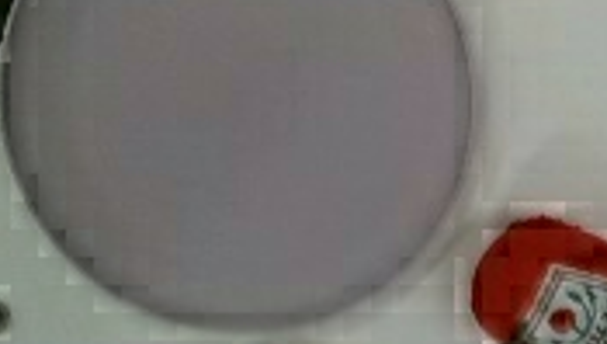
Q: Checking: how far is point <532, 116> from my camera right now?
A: about 56.4 cm
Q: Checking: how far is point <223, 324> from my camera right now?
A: about 56.5 cm
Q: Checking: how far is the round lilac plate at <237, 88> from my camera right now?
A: about 57.2 cm
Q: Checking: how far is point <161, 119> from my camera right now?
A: about 57.1 cm
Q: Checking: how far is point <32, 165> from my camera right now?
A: about 57.2 cm
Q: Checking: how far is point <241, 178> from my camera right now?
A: about 57.3 cm
